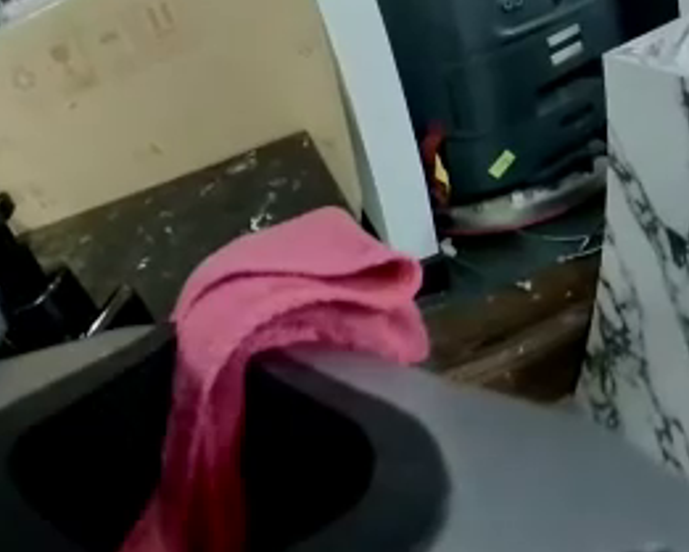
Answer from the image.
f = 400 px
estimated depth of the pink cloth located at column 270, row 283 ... 11 centimetres
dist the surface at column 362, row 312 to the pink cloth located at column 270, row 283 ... 3 centimetres
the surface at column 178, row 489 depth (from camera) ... 11 centimetres
